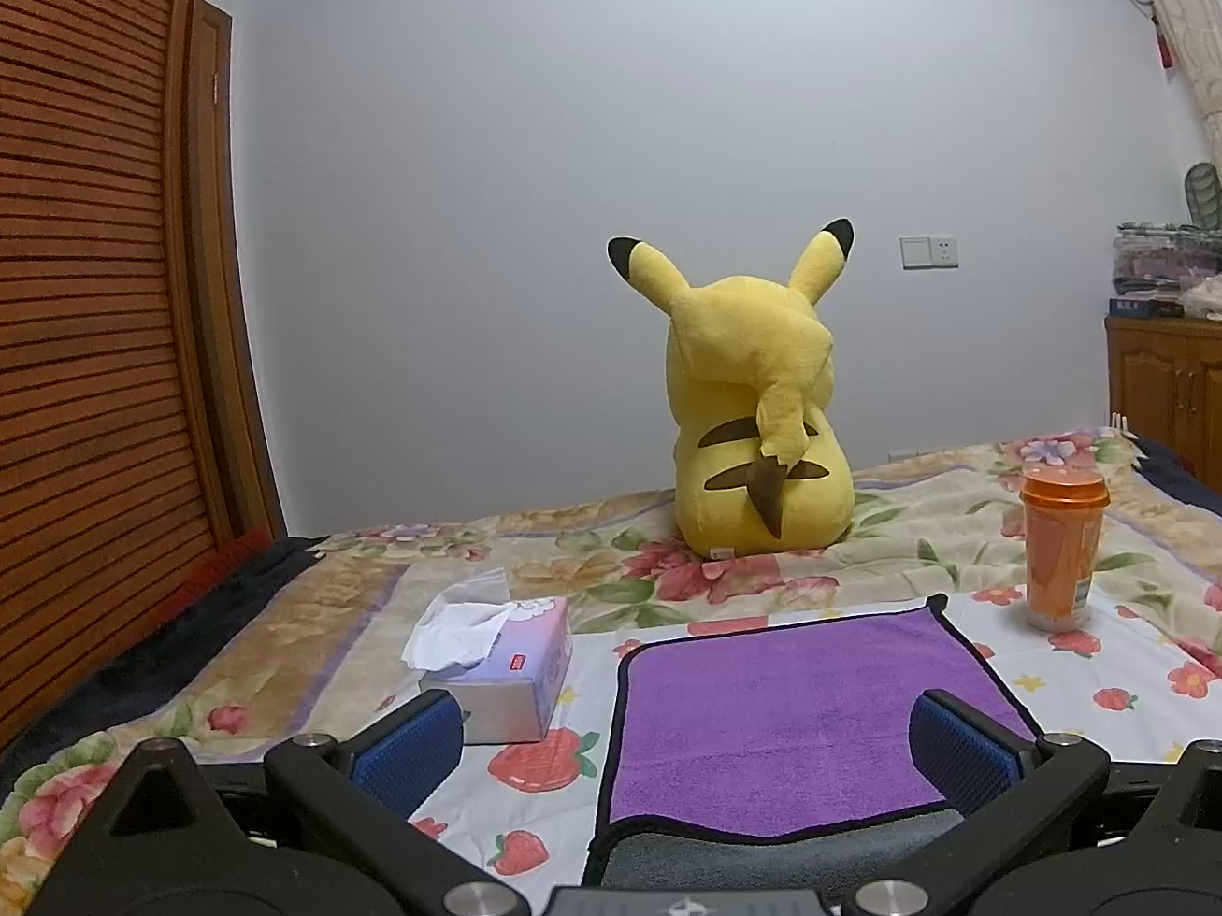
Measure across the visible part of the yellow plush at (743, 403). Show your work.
True size ≈ 34.8 cm
Edge pixels: (733, 277), (756, 552)
Size in pixels = √((756 - 733)² + (552 - 277)²) = 276 px
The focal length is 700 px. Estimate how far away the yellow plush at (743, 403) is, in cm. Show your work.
Depth = focal length × true size / size in pixels = 700 × 34.8 / 276 = 88.3 cm
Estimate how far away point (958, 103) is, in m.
1.59
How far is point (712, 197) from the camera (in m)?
1.67
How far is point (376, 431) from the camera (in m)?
1.81
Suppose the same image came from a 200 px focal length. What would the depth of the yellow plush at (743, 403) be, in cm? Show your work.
Depth = focal length × true size / size in pixels = 200 × 34.8 / 276 = 25.2 cm
